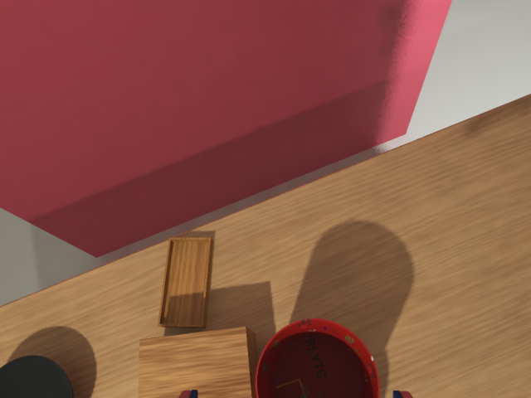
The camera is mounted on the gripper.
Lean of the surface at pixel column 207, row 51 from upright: 0 degrees
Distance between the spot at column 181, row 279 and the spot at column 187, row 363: 0.093 meters
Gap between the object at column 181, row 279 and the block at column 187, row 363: 0.009 meters
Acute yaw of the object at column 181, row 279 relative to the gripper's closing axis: 88 degrees
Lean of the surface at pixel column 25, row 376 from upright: 33 degrees
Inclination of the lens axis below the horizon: 65 degrees
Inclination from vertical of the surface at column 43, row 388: 90 degrees
